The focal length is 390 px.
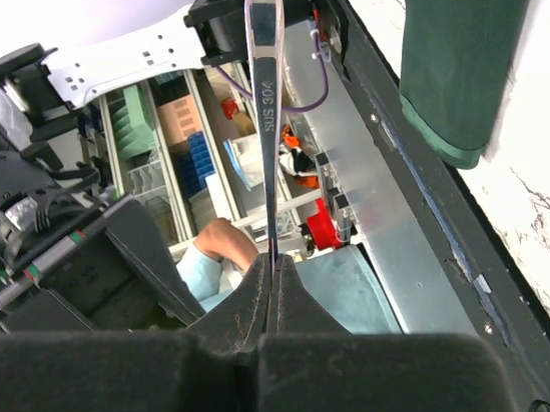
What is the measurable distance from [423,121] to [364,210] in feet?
1.568

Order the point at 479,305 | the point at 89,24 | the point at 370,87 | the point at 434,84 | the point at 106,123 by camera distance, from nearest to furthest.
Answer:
the point at 434,84 < the point at 479,305 < the point at 370,87 < the point at 89,24 < the point at 106,123

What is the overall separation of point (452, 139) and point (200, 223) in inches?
88.61

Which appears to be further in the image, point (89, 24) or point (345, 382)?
point (89, 24)

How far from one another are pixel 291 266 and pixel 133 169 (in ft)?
8.731

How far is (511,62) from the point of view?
18.8 centimetres

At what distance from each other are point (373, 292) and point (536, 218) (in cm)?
85.4

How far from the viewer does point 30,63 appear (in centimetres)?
47.6

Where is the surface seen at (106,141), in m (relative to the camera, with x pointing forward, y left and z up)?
(2.561, 1.076, 0.413)

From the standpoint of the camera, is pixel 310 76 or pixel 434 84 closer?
pixel 434 84

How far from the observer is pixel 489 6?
16.0 centimetres

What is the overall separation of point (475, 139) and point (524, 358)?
0.194m

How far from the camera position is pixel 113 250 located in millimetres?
214

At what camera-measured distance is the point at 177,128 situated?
8.386 ft

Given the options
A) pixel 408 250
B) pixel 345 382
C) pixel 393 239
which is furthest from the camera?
pixel 393 239

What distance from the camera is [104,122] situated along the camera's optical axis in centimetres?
258.3

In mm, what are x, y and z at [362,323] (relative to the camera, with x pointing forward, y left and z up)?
(1009, -227, -306)

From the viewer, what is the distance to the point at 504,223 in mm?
253

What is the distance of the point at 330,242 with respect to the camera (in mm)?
1141

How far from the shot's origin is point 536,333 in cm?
26.8

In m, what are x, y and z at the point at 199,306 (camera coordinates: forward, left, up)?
(0.178, 0.034, -0.045)

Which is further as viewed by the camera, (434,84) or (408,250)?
(408,250)

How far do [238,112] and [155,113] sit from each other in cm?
53.5
